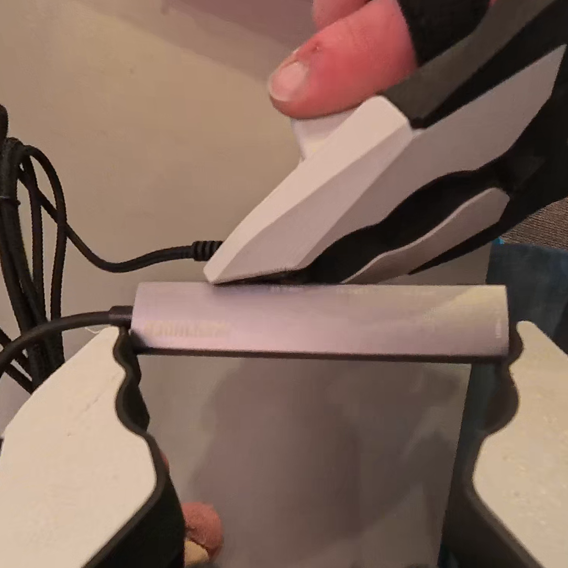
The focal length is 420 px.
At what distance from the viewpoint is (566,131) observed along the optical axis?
126 millimetres

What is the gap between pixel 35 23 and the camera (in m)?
0.339

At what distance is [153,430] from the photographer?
9.10 inches

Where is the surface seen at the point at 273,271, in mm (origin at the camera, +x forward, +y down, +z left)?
(119, -2, 3)

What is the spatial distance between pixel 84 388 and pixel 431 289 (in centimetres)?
8.8

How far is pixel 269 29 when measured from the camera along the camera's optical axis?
1.128ft

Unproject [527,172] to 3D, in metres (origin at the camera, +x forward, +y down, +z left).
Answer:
(0.137, -0.034, -0.079)

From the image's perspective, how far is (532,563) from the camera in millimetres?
52

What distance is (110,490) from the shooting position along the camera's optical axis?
0.069 meters

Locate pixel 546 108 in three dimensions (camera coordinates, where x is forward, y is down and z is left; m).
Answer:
(0.121, -0.047, -0.073)

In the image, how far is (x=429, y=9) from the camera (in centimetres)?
11.2

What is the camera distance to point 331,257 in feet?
0.436

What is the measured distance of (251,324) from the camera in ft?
0.385
